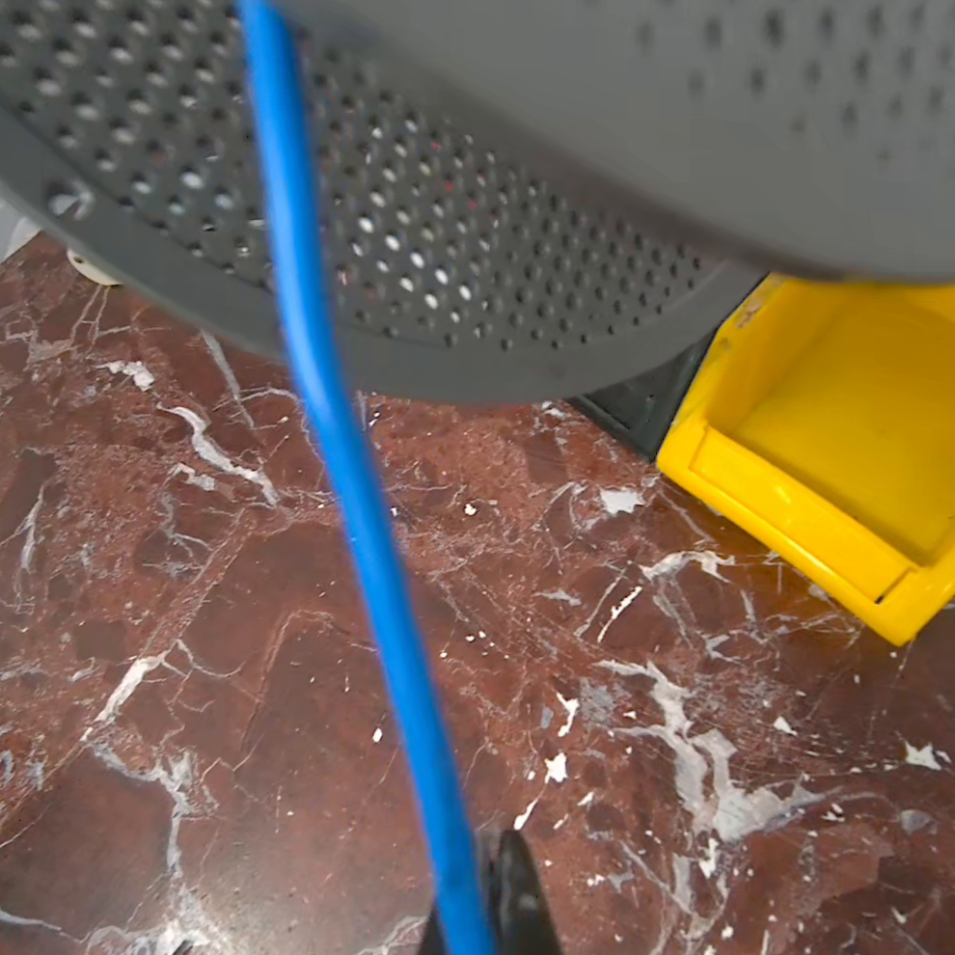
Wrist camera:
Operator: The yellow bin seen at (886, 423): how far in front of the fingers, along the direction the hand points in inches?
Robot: 9.2 in
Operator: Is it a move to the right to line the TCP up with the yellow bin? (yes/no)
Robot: yes
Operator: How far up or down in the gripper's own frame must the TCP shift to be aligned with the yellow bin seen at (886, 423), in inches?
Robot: 1.2 in down
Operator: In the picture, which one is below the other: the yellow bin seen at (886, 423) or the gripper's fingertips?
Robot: the gripper's fingertips
